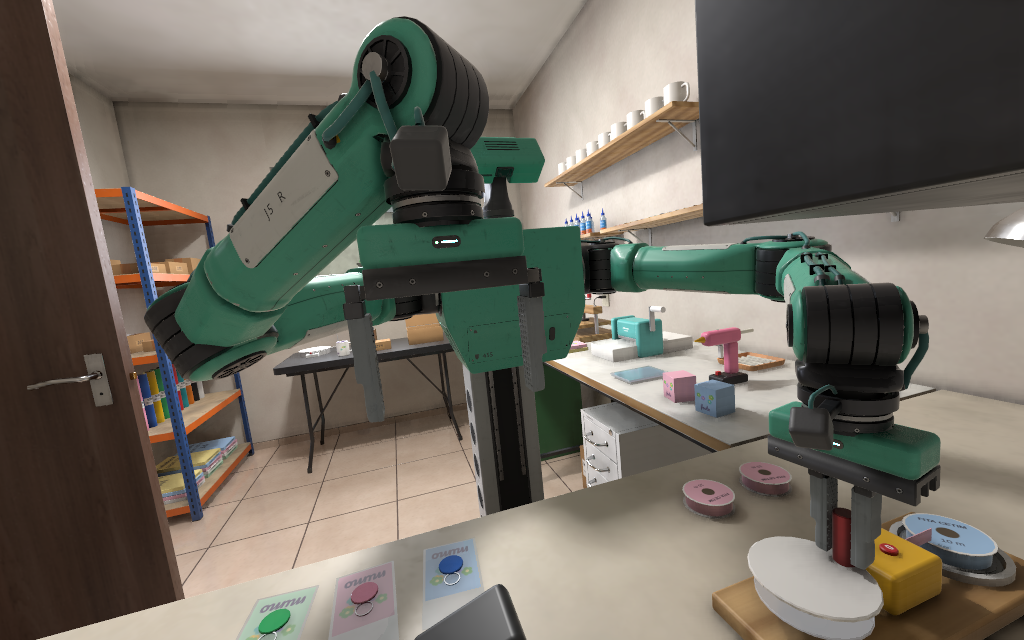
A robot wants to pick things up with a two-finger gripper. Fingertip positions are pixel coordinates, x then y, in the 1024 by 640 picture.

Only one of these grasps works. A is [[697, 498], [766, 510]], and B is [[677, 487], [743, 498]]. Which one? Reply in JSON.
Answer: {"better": "B", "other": "finger_hits_object"}

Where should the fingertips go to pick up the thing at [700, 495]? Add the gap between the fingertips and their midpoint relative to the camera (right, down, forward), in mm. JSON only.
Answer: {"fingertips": [[676, 497], [742, 506]], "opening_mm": 88, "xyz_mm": [292, 270, 583]}

